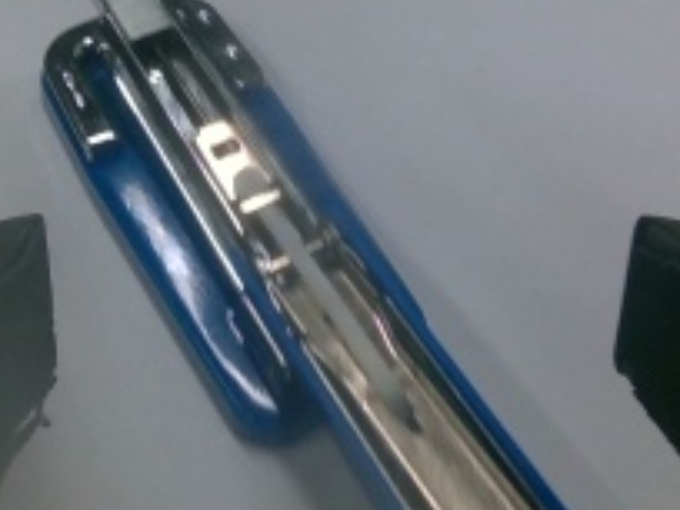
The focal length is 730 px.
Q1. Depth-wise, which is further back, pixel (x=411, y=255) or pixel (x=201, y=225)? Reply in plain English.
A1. Pixel (x=411, y=255) is further.

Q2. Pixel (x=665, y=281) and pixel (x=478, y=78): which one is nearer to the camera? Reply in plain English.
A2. Pixel (x=665, y=281) is closer to the camera.

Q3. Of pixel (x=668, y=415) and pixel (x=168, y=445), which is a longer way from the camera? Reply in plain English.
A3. Pixel (x=168, y=445) sits farther back.

